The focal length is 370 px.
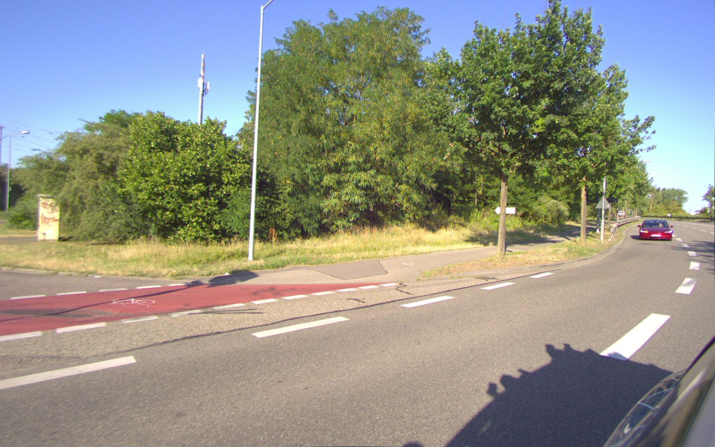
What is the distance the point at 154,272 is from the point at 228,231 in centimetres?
594

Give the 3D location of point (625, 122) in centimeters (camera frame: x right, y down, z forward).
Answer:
(1507, -512, 2039)

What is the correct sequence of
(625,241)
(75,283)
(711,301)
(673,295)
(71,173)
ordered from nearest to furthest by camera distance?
(711,301) → (673,295) → (75,283) → (71,173) → (625,241)

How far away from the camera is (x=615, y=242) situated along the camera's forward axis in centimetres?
2103

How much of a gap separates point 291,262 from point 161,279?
12.9 feet

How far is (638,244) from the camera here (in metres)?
22.1

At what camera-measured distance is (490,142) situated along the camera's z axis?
13258 millimetres

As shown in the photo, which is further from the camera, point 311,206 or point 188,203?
point 311,206

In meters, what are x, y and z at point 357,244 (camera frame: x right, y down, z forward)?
(0.22, 1.05, 15.96)

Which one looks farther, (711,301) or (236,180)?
(236,180)

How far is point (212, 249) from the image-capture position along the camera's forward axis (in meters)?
13.7

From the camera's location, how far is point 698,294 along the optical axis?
26.1ft

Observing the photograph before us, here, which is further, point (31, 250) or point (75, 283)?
point (31, 250)

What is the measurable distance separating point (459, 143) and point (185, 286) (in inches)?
330

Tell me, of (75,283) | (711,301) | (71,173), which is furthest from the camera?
(71,173)

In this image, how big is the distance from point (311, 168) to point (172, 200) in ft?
25.7

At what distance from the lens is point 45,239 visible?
55.6 ft

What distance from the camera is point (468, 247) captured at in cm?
1718

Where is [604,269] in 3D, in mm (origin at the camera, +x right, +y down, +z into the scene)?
(8014, 1552, 11754)

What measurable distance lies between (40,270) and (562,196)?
52.9m

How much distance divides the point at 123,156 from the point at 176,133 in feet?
7.39

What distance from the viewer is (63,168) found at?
16.5 metres

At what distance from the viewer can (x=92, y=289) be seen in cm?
814
